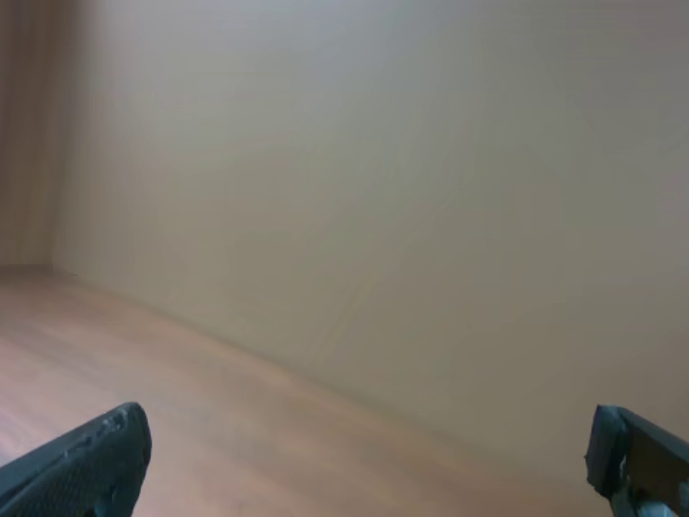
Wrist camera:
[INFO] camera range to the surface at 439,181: 25.8 inches
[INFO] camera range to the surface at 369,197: 27.9 inches
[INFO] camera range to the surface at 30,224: 39.7 inches
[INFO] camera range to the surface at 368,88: 27.5 inches
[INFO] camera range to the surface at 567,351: 23.1 inches
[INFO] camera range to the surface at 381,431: 25.6 inches
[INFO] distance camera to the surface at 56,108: 38.6 inches
